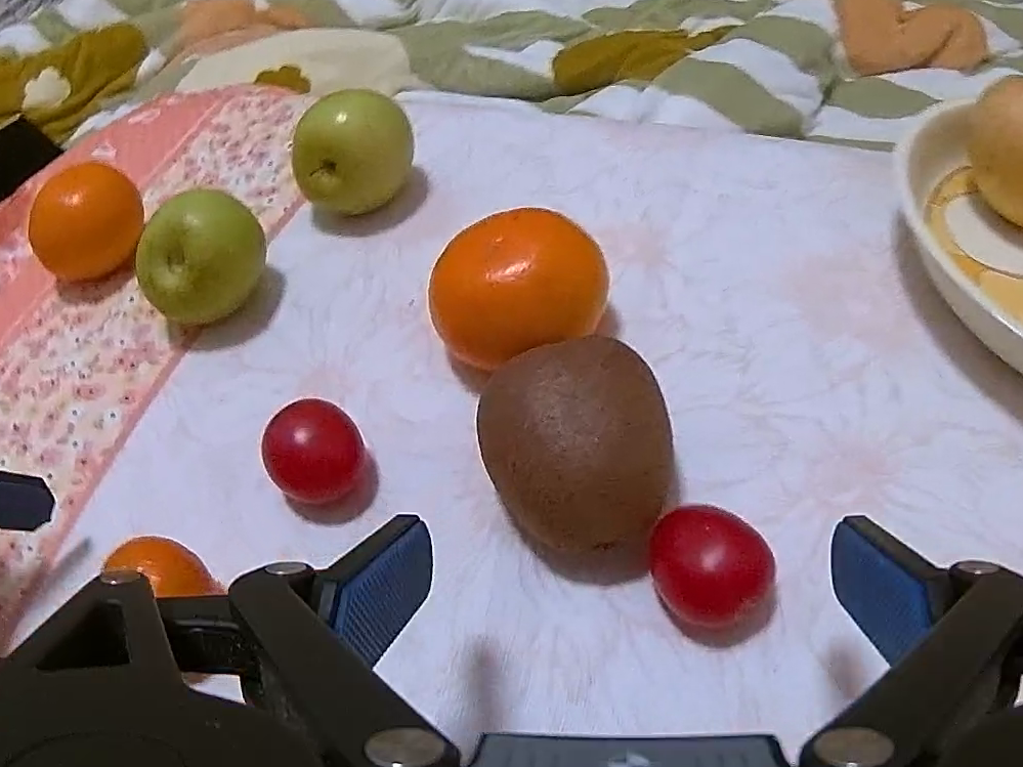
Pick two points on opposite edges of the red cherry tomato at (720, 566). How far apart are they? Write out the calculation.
Actual size ~ 3.1 cm
Opposite edges: (659, 601), (764, 541)
Size in pixels = sqrt((764 - 659)**2 + (601 - 541)**2) = 121 px
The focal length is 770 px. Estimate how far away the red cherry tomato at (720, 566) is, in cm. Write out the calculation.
Depth = focal length * actual size / size in pixels = 770 * 3.1 / 121 = 19.7 cm
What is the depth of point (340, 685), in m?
0.07
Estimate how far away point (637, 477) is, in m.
0.20
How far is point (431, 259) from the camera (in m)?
0.30
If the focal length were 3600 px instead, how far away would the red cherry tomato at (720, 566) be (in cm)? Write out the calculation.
Depth = focal length * actual size / size in pixels = 3600 * 3.1 / 121 = 92.2 cm
